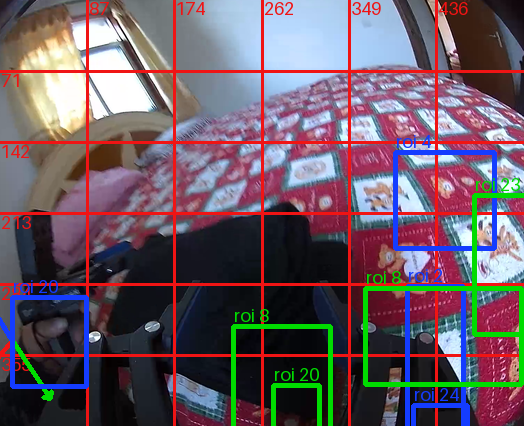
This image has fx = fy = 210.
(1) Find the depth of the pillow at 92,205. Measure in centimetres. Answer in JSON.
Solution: {"answer_cm": 69.1}
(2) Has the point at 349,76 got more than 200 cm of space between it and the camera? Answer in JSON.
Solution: {"answer": false}
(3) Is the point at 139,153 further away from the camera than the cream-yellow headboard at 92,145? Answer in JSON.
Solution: {"answer": true}
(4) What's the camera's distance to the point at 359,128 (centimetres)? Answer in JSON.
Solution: {"answer_cm": 38.1}
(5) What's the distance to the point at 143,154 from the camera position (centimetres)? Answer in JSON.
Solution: {"answer_cm": 134.4}
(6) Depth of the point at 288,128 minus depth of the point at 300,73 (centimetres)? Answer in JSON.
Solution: {"answer_cm": -135.1}
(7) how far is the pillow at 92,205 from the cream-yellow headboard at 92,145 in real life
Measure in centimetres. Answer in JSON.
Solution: {"answer_cm": 65.2}
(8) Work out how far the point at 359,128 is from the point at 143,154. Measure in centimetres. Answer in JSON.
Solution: {"answer_cm": 144.8}
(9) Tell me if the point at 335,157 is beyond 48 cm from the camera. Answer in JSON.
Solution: {"answer": false}
